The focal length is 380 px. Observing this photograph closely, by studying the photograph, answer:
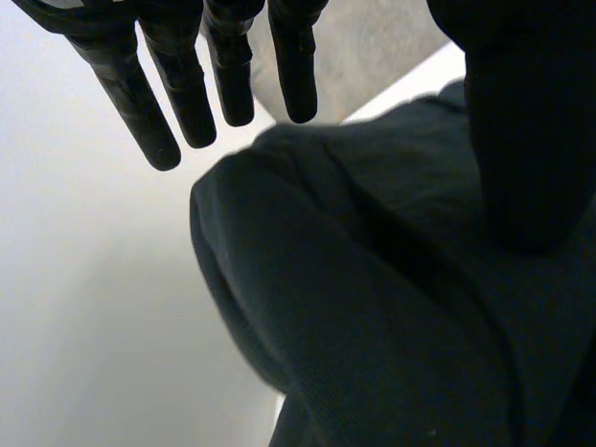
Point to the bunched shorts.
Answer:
[375,312]

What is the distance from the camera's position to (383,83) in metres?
0.55

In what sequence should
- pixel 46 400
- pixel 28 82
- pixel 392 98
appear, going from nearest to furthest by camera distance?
pixel 46 400 < pixel 28 82 < pixel 392 98

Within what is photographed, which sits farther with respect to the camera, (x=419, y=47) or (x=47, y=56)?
(x=419, y=47)

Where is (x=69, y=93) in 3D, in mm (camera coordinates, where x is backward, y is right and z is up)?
(-365, -222, 127)

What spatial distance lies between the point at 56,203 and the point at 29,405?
162 millimetres

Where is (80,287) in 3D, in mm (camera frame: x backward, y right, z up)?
(-324, -188, -56)

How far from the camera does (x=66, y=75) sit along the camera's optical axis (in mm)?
368

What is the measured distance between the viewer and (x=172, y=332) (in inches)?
14.87

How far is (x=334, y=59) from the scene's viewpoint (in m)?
0.54

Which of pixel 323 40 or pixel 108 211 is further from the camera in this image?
pixel 323 40

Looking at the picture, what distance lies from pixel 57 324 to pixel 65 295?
0.081 ft

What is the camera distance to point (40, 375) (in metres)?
0.28

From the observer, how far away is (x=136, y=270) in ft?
1.20

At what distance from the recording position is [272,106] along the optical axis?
0.59 meters

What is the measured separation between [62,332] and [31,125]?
182 millimetres

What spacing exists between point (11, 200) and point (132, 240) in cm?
10.4

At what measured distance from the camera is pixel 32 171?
31.9 centimetres
